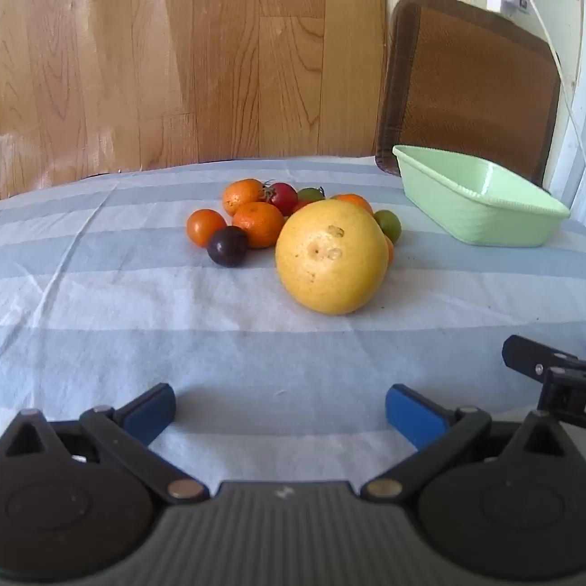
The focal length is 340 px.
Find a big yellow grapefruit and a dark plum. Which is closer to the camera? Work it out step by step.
Big yellow grapefruit: pixel (331, 257), depth ≈ 17.1 cm
Dark plum: pixel (227, 246), depth ≈ 21.9 cm
Comparison: 17.1 < 21.9
Closer to the camera: big yellow grapefruit
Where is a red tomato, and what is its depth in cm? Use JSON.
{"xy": [282, 197], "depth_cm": 25.6}
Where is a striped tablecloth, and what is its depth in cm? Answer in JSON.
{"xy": [96, 289], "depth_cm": 20.9}
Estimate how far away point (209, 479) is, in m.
0.124
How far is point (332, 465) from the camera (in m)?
0.131
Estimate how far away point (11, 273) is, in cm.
22.2
